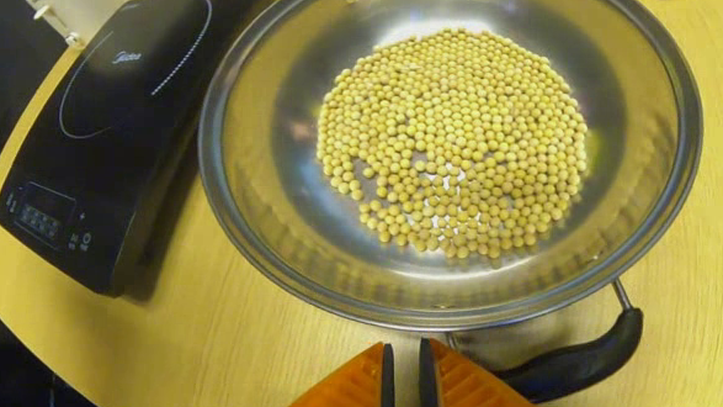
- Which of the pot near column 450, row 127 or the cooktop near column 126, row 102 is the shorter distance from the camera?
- The pot
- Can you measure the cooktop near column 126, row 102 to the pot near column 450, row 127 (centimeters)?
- 26.6 centimeters
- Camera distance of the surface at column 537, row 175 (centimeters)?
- 20.4 centimeters
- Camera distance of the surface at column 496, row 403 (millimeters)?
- 97 millimeters
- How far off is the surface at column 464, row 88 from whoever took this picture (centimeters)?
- 23.8 centimeters
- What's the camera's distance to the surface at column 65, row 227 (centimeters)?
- 24.4 centimeters
